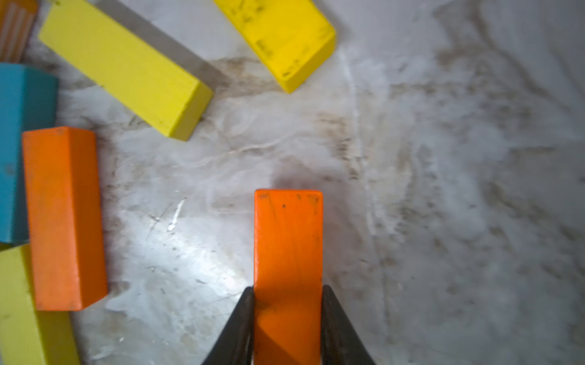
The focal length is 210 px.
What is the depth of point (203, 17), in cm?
10.8
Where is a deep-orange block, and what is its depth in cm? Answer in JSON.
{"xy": [59, 154], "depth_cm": 10.5}
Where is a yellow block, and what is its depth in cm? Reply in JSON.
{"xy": [151, 85], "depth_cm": 9.7}
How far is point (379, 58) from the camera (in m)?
0.097
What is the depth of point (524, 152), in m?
0.090
